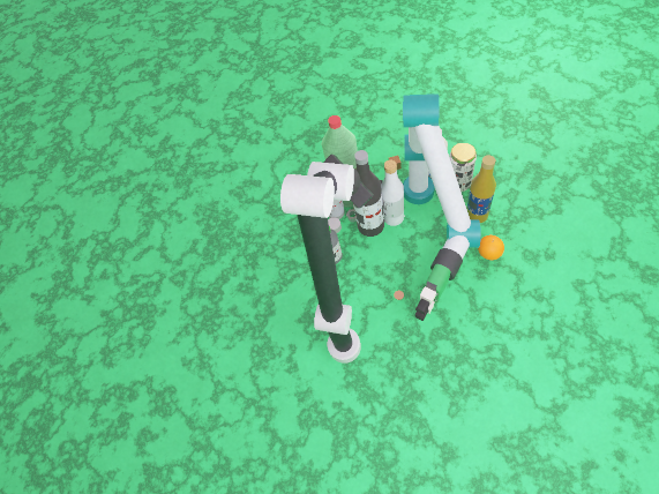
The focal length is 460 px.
- the jar at (463, 164) z-depth: 1.180 metres
- the bottle at (392, 195) depth: 1.144 metres
- point (181, 344) distance from viewpoint: 1.192 metres
- distance camera to point (359, 224): 1.229 metres
- 3D dist the bottle at (392, 195) to the jar at (463, 164): 0.214 metres
- measured depth of point (413, 166): 1.174 metres
- depth of point (283, 410): 1.075 metres
- point (429, 182) depth value: 1.275 metres
